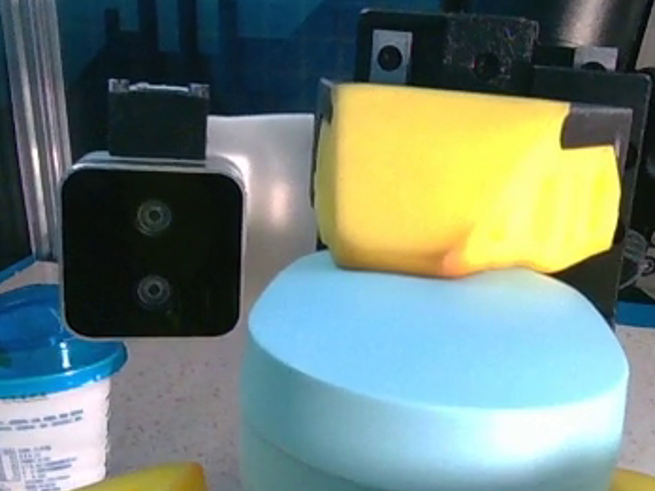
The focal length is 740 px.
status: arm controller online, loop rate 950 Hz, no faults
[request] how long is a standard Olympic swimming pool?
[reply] An Olympic swimming pool is 50 metres long.
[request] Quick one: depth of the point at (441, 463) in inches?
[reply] 2.7 in.
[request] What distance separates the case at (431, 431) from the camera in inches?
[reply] 2.7 in.
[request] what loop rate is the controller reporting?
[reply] The controller is reporting a loop rate of 950 Hz.
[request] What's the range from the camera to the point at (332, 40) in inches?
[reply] 28.0 in.
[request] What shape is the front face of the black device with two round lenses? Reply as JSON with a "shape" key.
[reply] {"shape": "rounded square"}
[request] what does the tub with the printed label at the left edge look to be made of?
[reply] Plastic, by the look of it
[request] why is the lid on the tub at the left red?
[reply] It's not red, it's blue.
